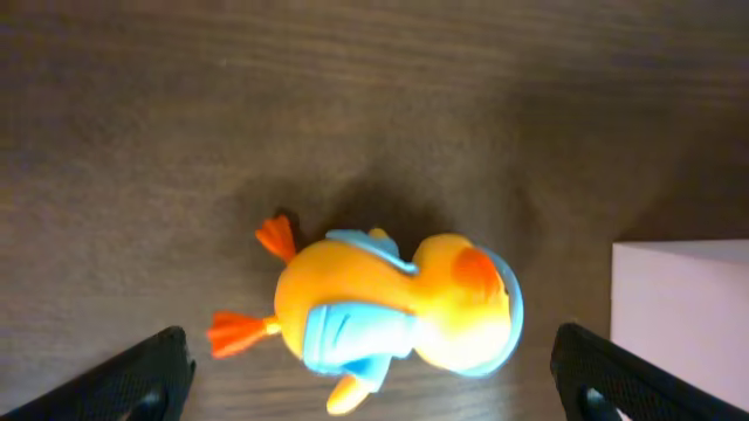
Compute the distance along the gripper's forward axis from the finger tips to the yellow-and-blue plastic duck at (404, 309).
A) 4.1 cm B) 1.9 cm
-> A
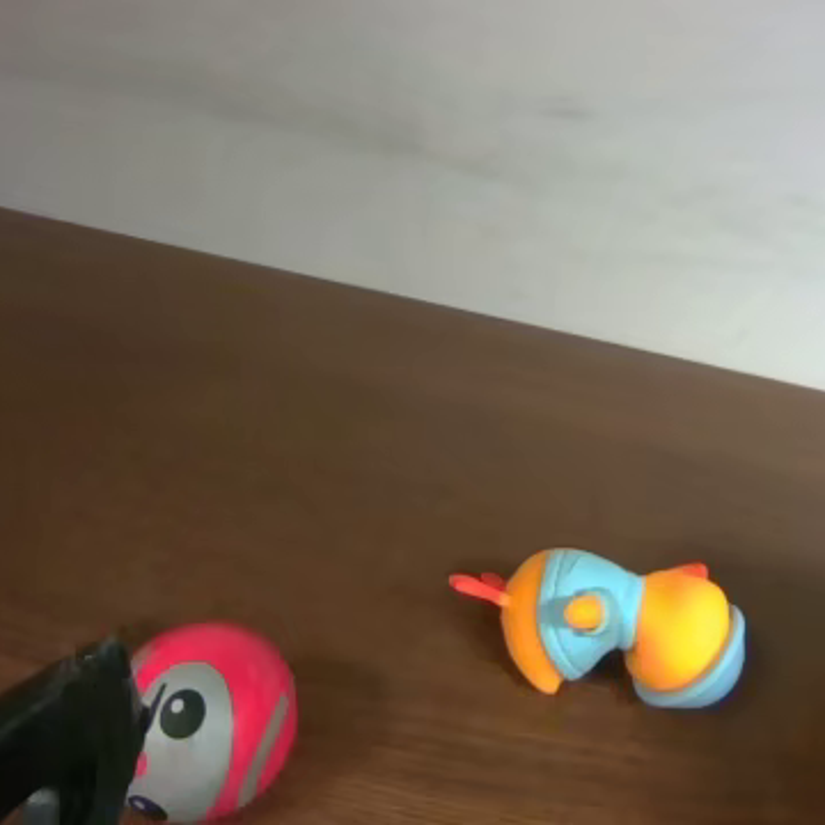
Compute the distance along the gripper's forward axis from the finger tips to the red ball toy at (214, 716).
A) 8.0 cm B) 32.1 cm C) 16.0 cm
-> A
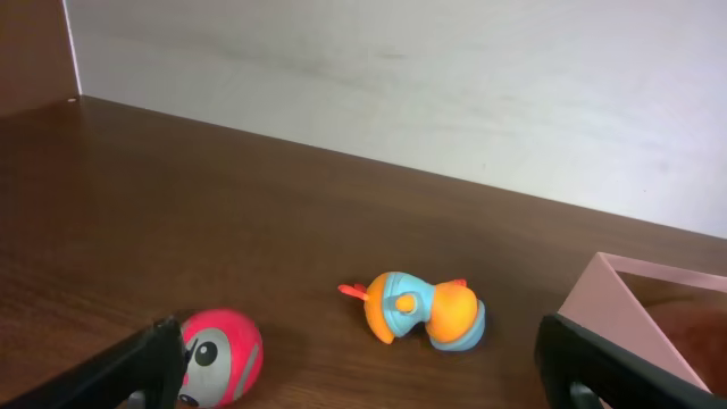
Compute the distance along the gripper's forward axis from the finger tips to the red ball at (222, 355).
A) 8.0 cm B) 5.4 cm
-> A
